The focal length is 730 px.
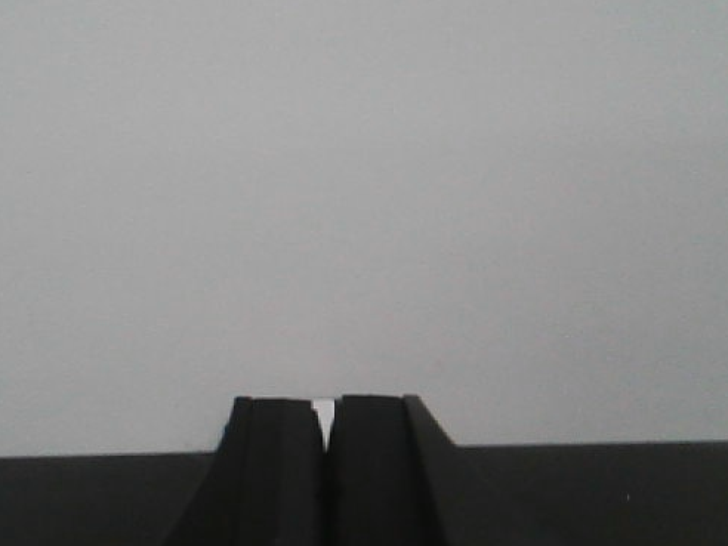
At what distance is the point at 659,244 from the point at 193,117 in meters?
0.557

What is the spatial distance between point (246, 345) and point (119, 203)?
0.739 ft

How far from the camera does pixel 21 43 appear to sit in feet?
2.602

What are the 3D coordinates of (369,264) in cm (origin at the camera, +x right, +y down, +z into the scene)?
(0.6, -1.0, 86.3)

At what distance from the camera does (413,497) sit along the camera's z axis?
0.090 metres

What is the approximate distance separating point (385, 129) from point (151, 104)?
267 millimetres

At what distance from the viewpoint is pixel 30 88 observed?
80.3 centimetres

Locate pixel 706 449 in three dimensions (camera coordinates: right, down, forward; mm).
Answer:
(403, 208, 900)

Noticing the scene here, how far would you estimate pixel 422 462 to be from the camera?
0.094m

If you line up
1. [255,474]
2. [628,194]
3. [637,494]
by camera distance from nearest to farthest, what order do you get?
[255,474] < [637,494] < [628,194]

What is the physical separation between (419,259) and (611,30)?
12.96 inches

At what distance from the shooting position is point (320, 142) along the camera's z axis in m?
0.830

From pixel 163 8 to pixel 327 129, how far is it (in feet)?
0.737

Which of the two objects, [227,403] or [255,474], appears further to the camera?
[227,403]

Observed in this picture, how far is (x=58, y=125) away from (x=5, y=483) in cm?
41.5

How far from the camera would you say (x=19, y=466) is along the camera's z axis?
0.868 m

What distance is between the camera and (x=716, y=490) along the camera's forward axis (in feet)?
2.664

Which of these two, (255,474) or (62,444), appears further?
(62,444)

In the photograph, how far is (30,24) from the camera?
31.07 inches

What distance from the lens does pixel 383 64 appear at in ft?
2.679

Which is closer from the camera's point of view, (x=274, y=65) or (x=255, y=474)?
(x=255, y=474)

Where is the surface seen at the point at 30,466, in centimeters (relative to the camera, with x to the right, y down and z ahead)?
(-40.1, 23.3, 86.8)

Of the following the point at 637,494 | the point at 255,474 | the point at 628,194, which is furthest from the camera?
the point at 628,194
